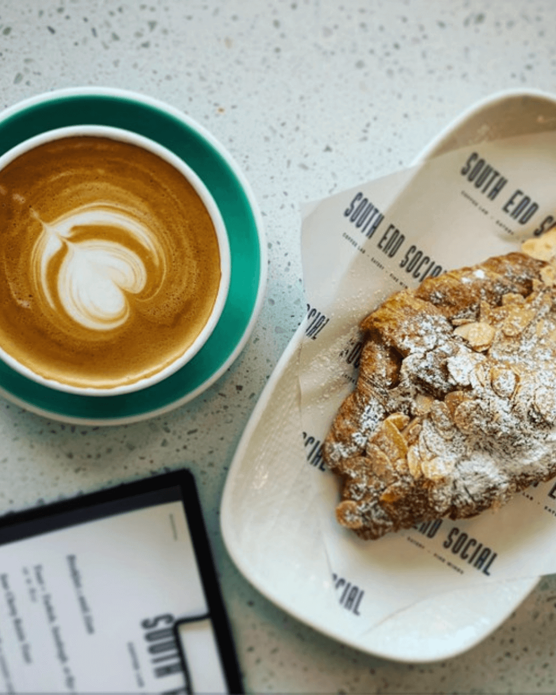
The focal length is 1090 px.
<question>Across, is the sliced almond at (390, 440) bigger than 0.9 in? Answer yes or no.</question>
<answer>no</answer>
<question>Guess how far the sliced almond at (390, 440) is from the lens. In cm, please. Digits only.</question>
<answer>39.4</answer>
